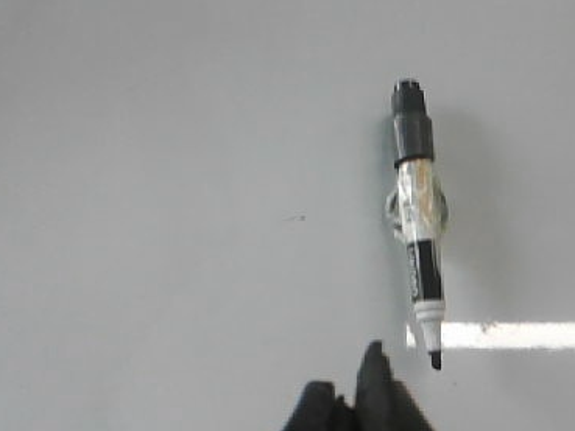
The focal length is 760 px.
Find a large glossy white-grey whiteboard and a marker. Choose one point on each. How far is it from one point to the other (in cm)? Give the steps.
Large glossy white-grey whiteboard: at (123, 140), depth ≈ 38.5 cm
Marker: at (421, 198), depth ≈ 35.6 cm
Difference in the image plane ≈ 15.1 cm
Depth difference = 38.5 − 35.6 = 2.9 cm
Straight-line distance = √(difference in the image plane² + depth difference²) = √(15.1² + 2.9²) = 15.4 cm
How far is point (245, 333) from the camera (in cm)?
36.9
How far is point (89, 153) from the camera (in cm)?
38.4
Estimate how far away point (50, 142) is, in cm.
38.5
